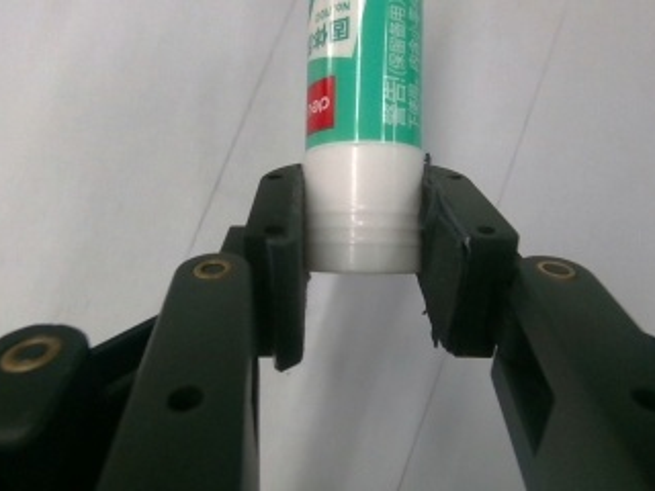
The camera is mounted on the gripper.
Along the viewing direction, how far away is the glue stick at (365,131)? Roughly is fine. Don't use digits. four inches
Distance between the glue stick at (365,131) and the point at (527,219) please
Roughly is fine. Don't use digits. three inches
Is it more than 5 inches from the camera to the point at (142,27)? Answer yes or no. yes
Check whether the distance from the camera to the point at (455,144) is below 13 inches. Answer yes or no. yes
